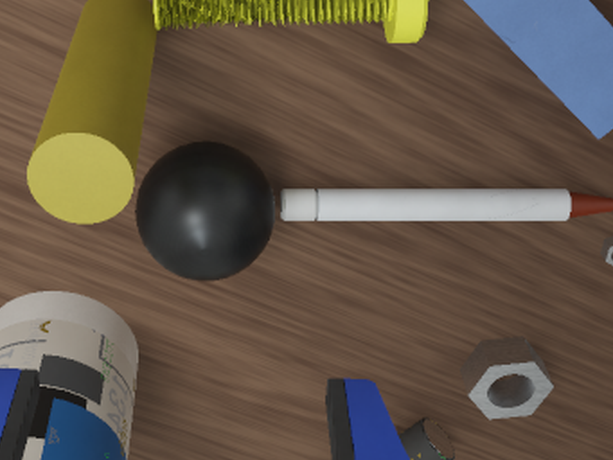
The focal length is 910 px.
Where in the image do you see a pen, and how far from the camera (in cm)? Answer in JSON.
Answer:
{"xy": [443, 203], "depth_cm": 28.7}

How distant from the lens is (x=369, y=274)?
31.2 cm

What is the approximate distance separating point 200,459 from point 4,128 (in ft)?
0.52

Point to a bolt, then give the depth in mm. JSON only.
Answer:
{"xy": [311, 2], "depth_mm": 241}

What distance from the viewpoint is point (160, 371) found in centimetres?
33.0

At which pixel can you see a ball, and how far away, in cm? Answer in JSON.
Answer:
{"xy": [205, 211], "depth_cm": 24.8}

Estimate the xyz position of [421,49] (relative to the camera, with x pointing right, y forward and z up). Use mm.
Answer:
(33, 268, 52)

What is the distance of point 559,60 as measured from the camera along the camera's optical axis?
0.25 metres

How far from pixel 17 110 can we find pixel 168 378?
0.384ft

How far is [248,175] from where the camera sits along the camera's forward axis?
256 mm

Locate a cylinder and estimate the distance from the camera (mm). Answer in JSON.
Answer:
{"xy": [96, 112], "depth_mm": 186}

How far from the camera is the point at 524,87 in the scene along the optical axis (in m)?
0.28

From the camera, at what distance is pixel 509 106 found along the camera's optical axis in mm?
281

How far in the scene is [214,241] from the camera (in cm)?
25.0

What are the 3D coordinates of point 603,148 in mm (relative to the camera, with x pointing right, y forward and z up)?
(91, 291, 25)

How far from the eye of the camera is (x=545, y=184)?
29.7 centimetres

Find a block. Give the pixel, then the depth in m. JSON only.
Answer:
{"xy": [554, 29], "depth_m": 0.247}
